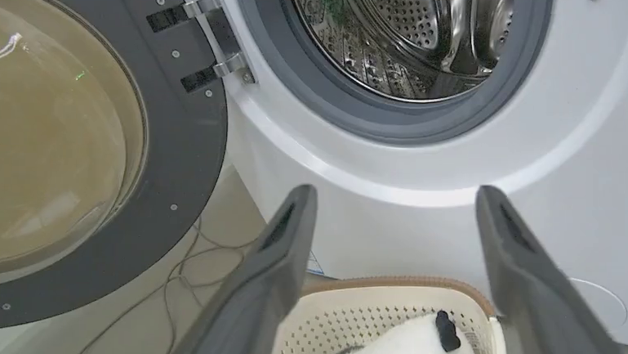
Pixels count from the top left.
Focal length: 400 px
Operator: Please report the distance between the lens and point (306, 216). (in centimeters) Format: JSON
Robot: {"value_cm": 10.2}
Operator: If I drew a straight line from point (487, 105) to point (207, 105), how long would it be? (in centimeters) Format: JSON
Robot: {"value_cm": 33.4}
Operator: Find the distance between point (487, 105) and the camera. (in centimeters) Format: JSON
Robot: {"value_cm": 37.9}
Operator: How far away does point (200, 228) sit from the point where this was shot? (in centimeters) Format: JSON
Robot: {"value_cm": 112.7}
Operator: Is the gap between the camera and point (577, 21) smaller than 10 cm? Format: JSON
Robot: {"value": false}
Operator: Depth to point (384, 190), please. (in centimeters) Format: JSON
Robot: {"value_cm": 52.6}
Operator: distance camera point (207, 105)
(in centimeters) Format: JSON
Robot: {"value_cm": 52.2}
